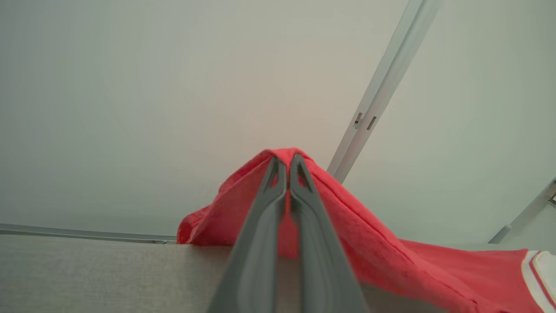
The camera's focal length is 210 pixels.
distance between the surface at (438, 199) and the surface at (401, 166) (centimetres) = 24.3
farther from camera (the surface at (207, 84) vs the surface at (467, 238)) = surface at (467, 238)
the surface at (61, 169) camera distance (centimetres) = 40.3
the surface at (61, 169) to the surface at (106, 110) dist (centimetres) = 17.0
estimated 3D distance, the surface at (207, 84) to the surface at (467, 238) (centimetres) = 112.7
the surface at (438, 199) distance from viewpoint (centimetres) = 68.5
farther item, the surface at (401, 166) vs the surface at (139, 152) = surface at (401, 166)
